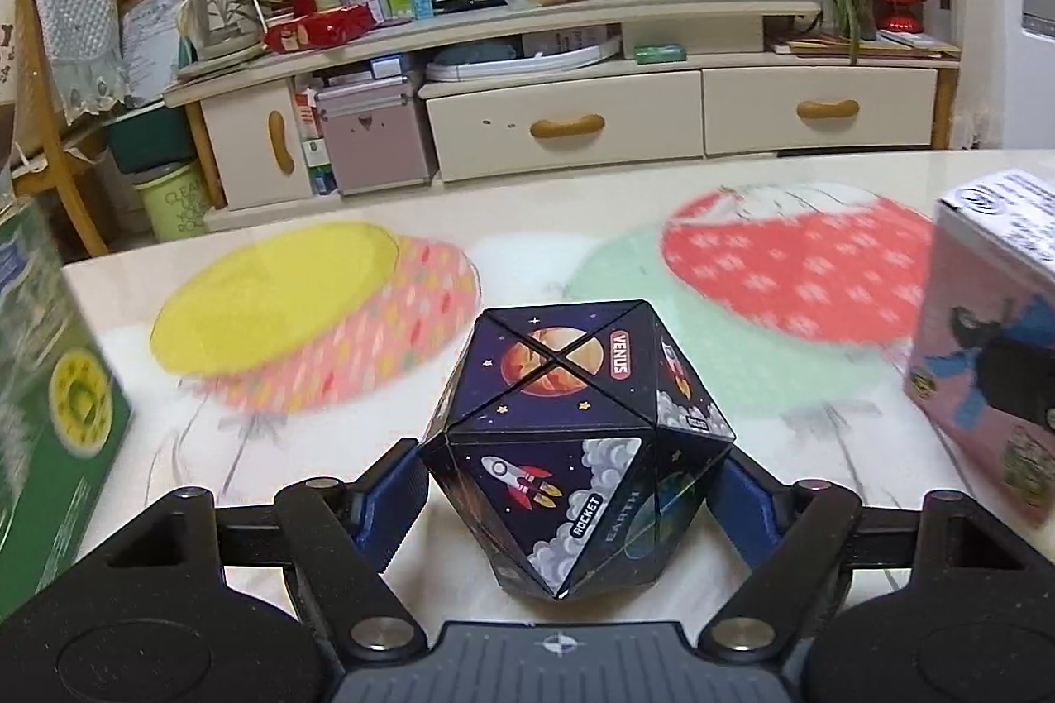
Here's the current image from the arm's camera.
- breadth of the cube: 5.8 centimetres.
